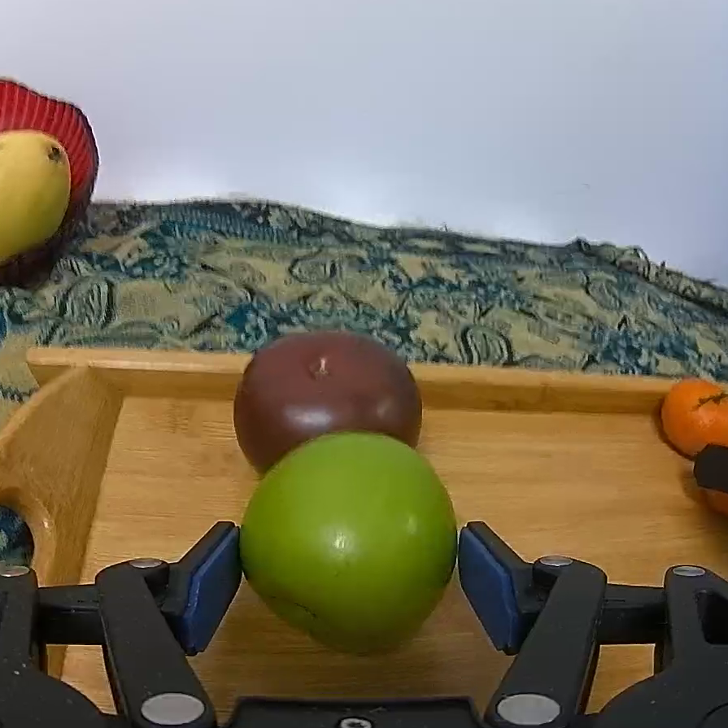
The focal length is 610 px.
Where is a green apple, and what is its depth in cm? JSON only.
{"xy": [350, 529], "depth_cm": 12.9}
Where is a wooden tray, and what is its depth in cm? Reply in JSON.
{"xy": [119, 463], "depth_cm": 21.0}
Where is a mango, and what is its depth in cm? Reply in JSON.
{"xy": [6, 194], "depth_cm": 28.7}
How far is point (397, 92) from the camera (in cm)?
51.4
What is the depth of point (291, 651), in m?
0.162
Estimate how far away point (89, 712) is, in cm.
5.6
